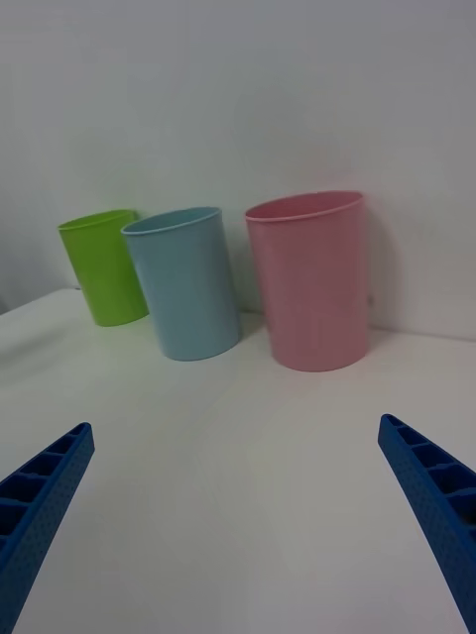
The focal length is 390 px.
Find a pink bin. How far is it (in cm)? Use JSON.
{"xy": [310, 283], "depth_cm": 46.7}
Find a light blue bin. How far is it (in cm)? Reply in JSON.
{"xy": [186, 283], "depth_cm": 56.4}
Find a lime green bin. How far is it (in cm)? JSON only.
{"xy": [101, 264], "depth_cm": 75.1}
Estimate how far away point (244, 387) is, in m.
0.540
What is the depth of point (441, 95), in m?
0.408
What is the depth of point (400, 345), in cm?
55.6
